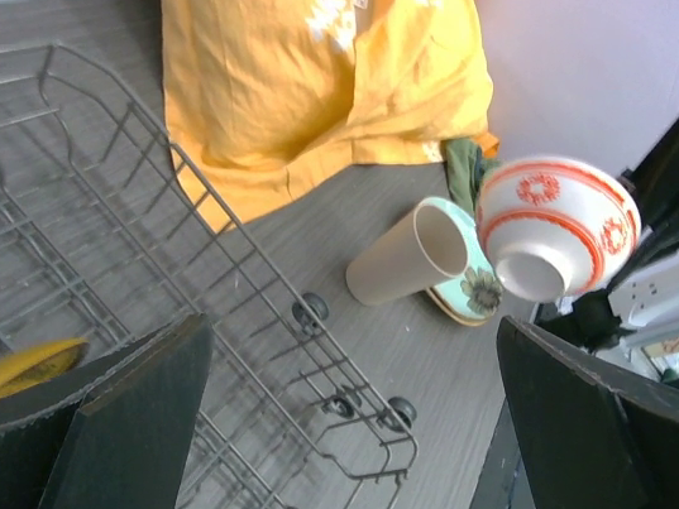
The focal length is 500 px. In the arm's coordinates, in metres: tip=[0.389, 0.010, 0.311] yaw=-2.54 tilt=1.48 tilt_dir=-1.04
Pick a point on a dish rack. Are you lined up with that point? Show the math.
Dish rack: pixel (82, 241)
Where the gripper would land if it went straight down: (93, 472)
Error right in the picture: about -0.057 m
Error up in the picture: about 0.170 m
Picture right, in the arm's axes = (cos(yaw), sin(yaw)) = (cos(-2.54), sin(-2.54)) = (-0.824, -0.566)
Picture up, in the arm's axes = (-sin(yaw), cos(yaw)) = (0.566, -0.824)
Move = error right * picture right + error up * picture up = -0.057 * (-0.824, -0.566) + 0.170 * (0.566, -0.824) = (0.143, -0.108) m
Target = tip + move = (0.389, 0.010) + (0.143, -0.108) = (0.532, -0.098) m
Distance to move = sqrt(0.143^2 + (-0.108)^2) = 0.179 m
Lined up (within 0.02 m)? 0.179 >= 0.02, so no
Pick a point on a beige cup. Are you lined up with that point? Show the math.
Beige cup: pixel (420, 254)
Where the gripper would land if it went straight down: (93, 472)
Error right in the picture: about 0.221 m
Error up in the picture: about 0.214 m
Picture right, in the arm's axes = (cos(yaw), sin(yaw)) = (cos(-2.54), sin(-2.54)) = (-0.824, -0.566)
Picture up, in the arm's axes = (-sin(yaw), cos(yaw)) = (0.566, -0.824)
Move = error right * picture right + error up * picture up = 0.221 * (-0.824, -0.566) + 0.214 * (0.566, -0.824) = (-0.061, -0.301) m
Target = tip + move = (0.389, 0.010) + (-0.061, -0.301) = (0.328, -0.291) m
Distance to move = sqrt((-0.061)^2 + (-0.301)^2) = 0.307 m
Lined up (within 0.02 m)? 0.307 >= 0.02, so no
